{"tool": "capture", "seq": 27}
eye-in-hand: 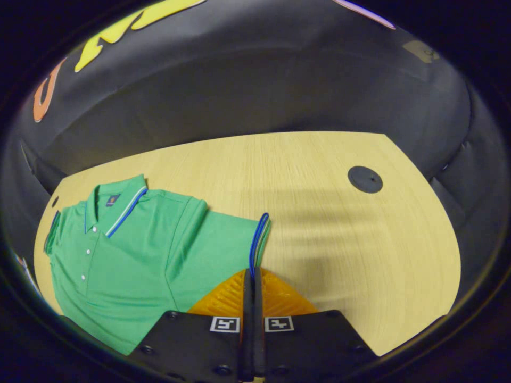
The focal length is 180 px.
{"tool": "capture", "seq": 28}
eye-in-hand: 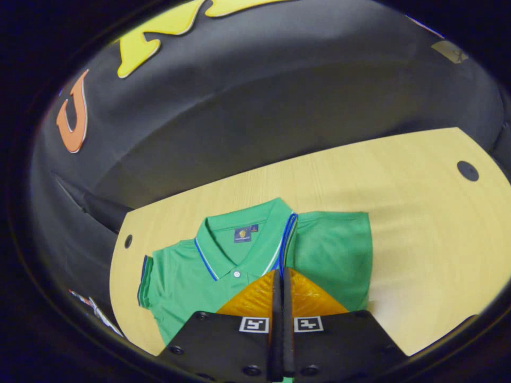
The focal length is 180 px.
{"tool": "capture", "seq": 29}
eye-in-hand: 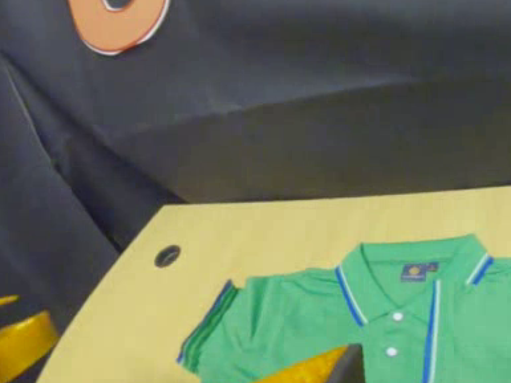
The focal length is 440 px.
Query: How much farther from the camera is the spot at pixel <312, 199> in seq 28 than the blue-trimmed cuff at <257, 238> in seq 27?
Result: 8.4 cm
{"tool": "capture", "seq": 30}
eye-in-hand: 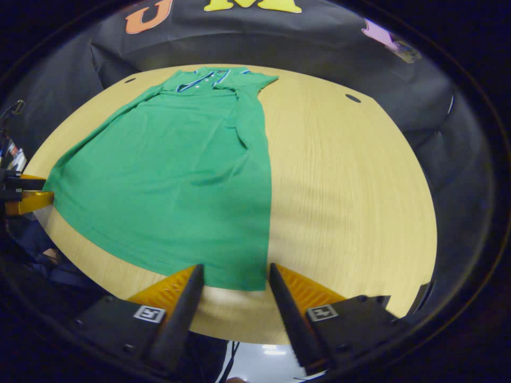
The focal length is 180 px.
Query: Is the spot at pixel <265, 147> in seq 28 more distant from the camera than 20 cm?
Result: Yes
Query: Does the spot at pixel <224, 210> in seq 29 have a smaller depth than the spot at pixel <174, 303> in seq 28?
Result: No
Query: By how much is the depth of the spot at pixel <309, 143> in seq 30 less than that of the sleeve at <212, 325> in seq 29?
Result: 28.7 cm
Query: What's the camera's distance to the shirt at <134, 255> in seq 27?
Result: Around 15.3 cm
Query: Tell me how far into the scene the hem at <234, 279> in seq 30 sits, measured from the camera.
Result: Around 13.1 cm
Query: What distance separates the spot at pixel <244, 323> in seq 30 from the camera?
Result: Around 10.8 cm
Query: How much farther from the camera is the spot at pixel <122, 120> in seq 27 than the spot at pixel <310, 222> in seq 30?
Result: 8.2 cm
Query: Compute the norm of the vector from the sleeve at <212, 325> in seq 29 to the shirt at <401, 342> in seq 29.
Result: Around 24.5 cm
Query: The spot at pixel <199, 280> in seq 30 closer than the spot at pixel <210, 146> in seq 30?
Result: Yes
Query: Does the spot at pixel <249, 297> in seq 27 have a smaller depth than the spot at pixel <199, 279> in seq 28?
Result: Yes
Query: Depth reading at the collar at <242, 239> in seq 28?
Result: Around 25.1 cm
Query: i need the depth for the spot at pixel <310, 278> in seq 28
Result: Around 16.9 cm
